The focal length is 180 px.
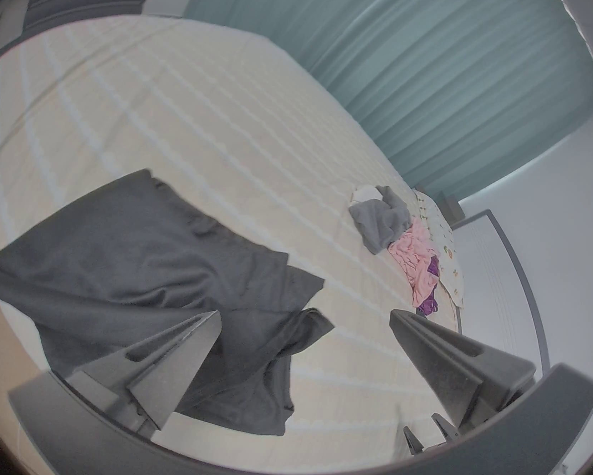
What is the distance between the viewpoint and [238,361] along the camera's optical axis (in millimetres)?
173

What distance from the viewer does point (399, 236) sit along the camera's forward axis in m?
0.467

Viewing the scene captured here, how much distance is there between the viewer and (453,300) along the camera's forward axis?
30.62 inches

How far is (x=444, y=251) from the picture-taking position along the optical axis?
735 mm

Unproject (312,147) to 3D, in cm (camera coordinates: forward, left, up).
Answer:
(47.4, -4.4, 24.5)

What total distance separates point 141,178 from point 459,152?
186.3 centimetres

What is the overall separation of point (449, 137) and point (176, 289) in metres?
1.793

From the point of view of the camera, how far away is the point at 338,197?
0.446 m

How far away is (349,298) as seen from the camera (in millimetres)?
332

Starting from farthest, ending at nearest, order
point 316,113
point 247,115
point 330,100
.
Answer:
1. point 330,100
2. point 316,113
3. point 247,115

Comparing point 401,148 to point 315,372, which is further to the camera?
point 401,148

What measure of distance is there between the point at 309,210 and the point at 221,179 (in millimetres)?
171

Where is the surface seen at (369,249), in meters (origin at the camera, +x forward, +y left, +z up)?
(0.439, -0.181, -0.032)

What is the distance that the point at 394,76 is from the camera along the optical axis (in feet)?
3.087

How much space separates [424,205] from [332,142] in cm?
87.4

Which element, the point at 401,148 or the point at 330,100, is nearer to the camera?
the point at 330,100

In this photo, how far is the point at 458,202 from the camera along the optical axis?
4.161ft

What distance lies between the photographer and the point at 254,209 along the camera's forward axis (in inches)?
11.01

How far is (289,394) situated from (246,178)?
0.322m

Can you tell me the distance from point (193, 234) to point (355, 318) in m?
0.301

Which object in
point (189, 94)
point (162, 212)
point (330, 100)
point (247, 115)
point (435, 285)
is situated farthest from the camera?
point (330, 100)

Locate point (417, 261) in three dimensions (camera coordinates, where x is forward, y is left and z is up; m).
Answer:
(0.519, -0.381, -0.079)

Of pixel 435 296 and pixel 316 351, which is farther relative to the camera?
pixel 435 296
